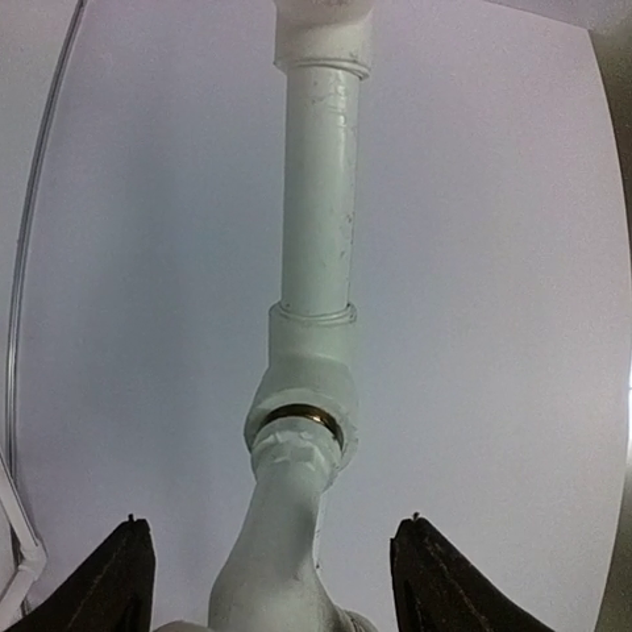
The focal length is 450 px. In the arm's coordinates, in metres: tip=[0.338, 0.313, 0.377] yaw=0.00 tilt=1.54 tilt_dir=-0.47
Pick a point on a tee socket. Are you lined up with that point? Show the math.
Tee socket: pixel (307, 362)
Spot straight below the gripper: (282, 543)
Error right in the picture: about 0.066 m
Error up in the picture: about -0.028 m (measured parallel to the ground, though from here the point appears above the landing spot)
Picture right, in the arm's axes = (cos(yaw), sin(yaw)) = (cos(0.00), sin(0.00)) = (1.000, 0.000)
Picture up, in the arm's axes = (-sin(yaw), cos(yaw)) = (0.000, 1.000)
Move = error right * picture right + error up * picture up = 0.066 * (1.000, 0.000) + (-0.028) * (0.000, 1.000) = (0.066, -0.028) m
Goal = tip + move = (0.338, 0.313) + (0.066, -0.028) = (0.404, 0.285) m
Distance to move = sqrt(0.066^2 + (-0.028)^2) = 0.072 m
Lined up (within 0.02 m)? 0.072 >= 0.02, so no
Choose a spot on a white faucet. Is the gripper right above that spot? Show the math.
White faucet: pixel (285, 481)
Spot straight below the gripper: (282, 543)
Error right in the picture: about 0.018 m
Error up in the picture: about -0.009 m (measured parallel to the ground, though from here the point appears above the landing spot)
Picture right, in the arm's axes = (cos(yaw), sin(yaw)) = (cos(0.00), sin(0.00)) = (1.000, 0.000)
Picture up, in the arm's axes = (-sin(yaw), cos(yaw)) = (0.000, 1.000)
Move = error right * picture right + error up * picture up = 0.018 * (1.000, 0.000) + (-0.009) * (0.000, 1.000) = (0.018, -0.009) m
Goal = tip + move = (0.338, 0.313) + (0.018, -0.009) = (0.356, 0.304) m
Distance to move = sqrt(0.018^2 + (-0.009)^2) = 0.02012 m
Lined up (within 0.02 m)? 0.02012 >= 0.02, so no
